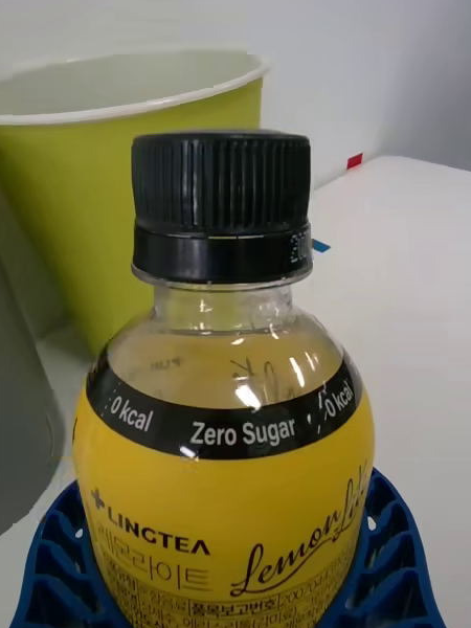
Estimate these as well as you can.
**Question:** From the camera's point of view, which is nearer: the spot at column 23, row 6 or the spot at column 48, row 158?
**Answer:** spot at column 48, row 158

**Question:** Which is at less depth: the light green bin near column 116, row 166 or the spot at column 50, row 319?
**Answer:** light green bin near column 116, row 166

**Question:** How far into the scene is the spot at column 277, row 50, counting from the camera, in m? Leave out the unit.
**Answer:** 0.492

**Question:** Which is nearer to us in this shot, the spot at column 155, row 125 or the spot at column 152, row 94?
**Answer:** spot at column 155, row 125

